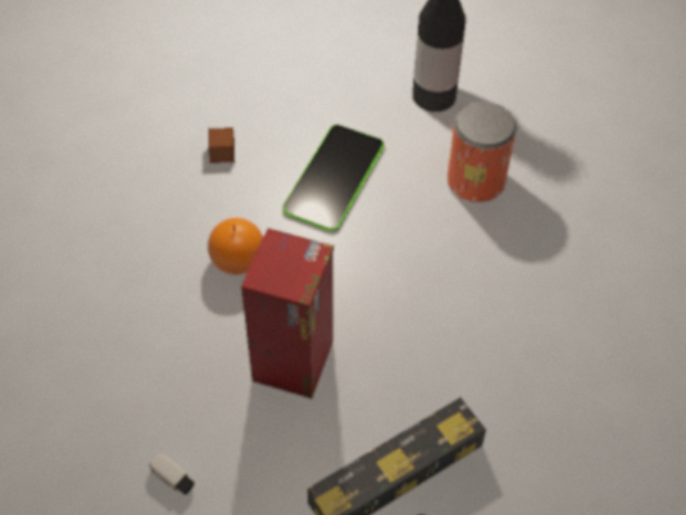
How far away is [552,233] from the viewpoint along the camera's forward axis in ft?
4.458

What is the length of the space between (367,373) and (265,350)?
13.5 centimetres

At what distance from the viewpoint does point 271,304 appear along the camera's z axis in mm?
1093

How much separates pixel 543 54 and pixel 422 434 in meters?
0.621

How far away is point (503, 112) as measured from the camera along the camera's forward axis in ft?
4.339

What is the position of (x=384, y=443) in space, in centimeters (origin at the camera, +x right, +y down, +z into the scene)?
(4.2, 19.0, 115.5)

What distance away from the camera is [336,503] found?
44.02 inches

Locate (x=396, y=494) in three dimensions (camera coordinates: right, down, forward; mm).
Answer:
(54, 240, 1150)

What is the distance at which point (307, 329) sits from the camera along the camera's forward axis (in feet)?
3.636

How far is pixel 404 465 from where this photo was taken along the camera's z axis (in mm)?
1142

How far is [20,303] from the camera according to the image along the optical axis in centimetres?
129.4

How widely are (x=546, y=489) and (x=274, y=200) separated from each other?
47.6 cm

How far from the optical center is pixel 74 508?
3.786 ft
